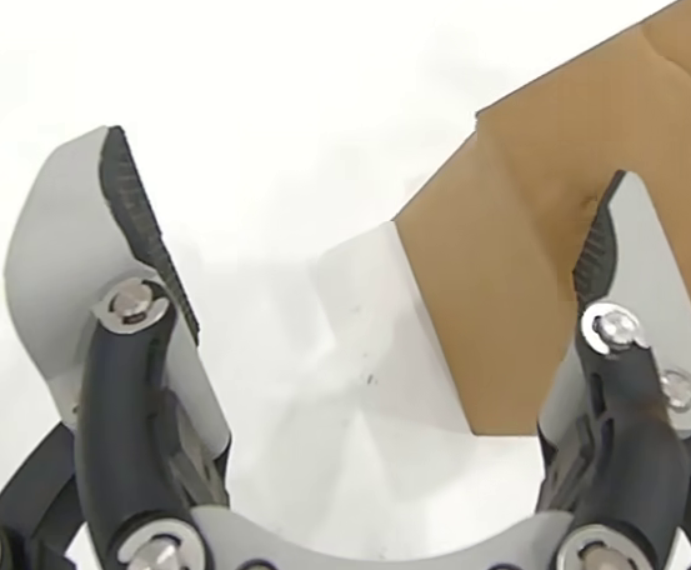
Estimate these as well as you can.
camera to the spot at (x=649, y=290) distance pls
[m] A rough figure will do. approx. 0.10 m
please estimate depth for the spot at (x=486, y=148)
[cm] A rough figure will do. approx. 14 cm
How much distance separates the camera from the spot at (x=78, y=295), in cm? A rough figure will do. approx. 9 cm
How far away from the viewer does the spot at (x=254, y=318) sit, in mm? approx. 199 mm
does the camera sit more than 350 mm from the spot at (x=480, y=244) no
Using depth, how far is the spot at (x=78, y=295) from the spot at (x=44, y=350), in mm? approx. 9 mm
